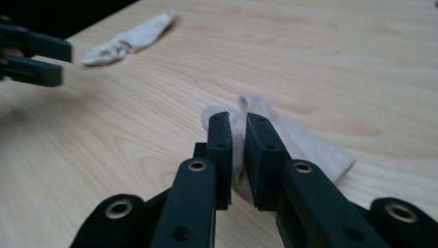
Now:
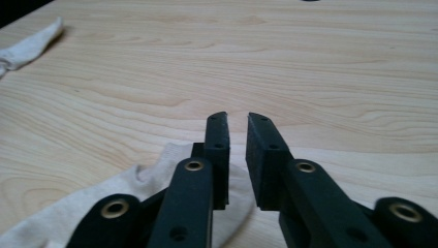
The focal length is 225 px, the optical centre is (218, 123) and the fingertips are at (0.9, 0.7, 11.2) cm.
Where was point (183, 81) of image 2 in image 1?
[311, 88]
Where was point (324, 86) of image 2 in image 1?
out of view
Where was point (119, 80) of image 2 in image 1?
[238, 76]
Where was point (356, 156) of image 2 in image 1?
out of view
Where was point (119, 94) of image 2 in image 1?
[241, 91]
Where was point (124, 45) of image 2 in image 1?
[237, 42]
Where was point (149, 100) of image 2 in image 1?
[276, 103]
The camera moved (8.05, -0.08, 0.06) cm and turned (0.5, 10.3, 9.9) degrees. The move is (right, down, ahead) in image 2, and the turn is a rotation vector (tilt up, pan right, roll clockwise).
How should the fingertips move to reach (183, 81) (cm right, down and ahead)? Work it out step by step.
Same point in image 1: (311, 88)
Lens distortion: small
Corrected for the turn = (311, 88) rotated by (-0.5, -10.3, -9.9) degrees = (260, 81)
Parallax in x = 260 - 183 = 77 px
Pixels from centre = 260 - 218 = 42 px
Depth = (focal length × move right - pixels from centre × move ahead) / parallax = (225 × 8.05 - 42 × 0.06) / 77 = (1811.25 - 2.52) / 77 = 1808.73 / 77 = 23.5 cm
Right of the camera = (x - centre x) × depth / focal length = (183 - 218) × 23.5 / 225 = -3.7 cm
Down from the camera = (y - centre y) × depth / focal length = (81 - 123) × 23.5 / 225 = -4.4 cm
From the fingertips = (right, down, depth) - fingertips = (-3.7, -4.4, 23.5) - (0.9, 0.7, 11.2) = (-4.6, -5.1, 12.3) cm
Between the fingers? no
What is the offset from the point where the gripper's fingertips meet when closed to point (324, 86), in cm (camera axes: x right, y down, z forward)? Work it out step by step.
Same point in image 1: out of view, so can't triangulate
Estimated depth ≈ 19.8 cm
Right of the camera = (x - centre x) × depth / focal length = (324 - 218) × 19.8 / 225 = 9.3 cm
Down from the camera = (y - centre y) × depth / focal length = (86 - 123) × 19.8 / 225 = -3.3 cm
From the fingertips = (right, down, depth) - fingertips = (9.3, -3.3, 19.8) - (0.9, 0.7, 11.2) = (8.4, -4.0, 8.6) cm
Between the fingers? no
